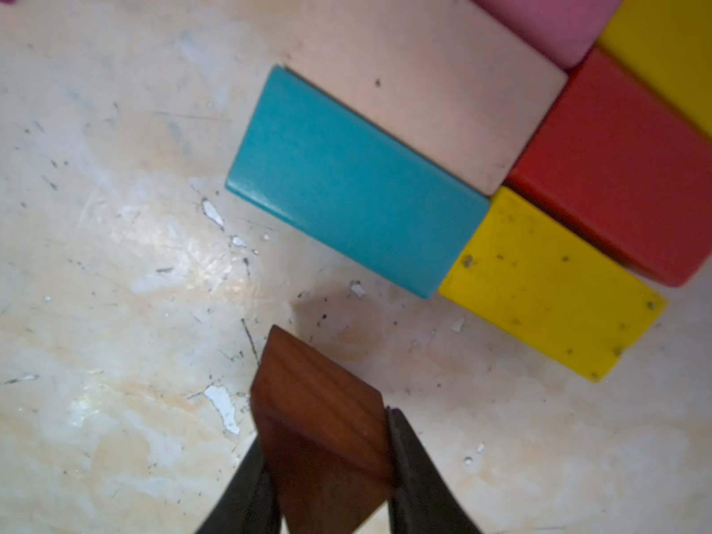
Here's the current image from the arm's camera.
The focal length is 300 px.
> Find the real distance, not the image one, between point x=511, y=297 and the brown triangle block at x=317, y=406.
around 60 millimeters
> I'd like to know the distance between point x=435, y=317 and point x=447, y=262.
around 29 millimeters
> Which of the brown triangle block at x=317, y=406 and point x=518, y=347 is at the greater distance from the camera?
point x=518, y=347
> how far is it point x=43, y=435 to point x=518, y=347
around 177 millimeters
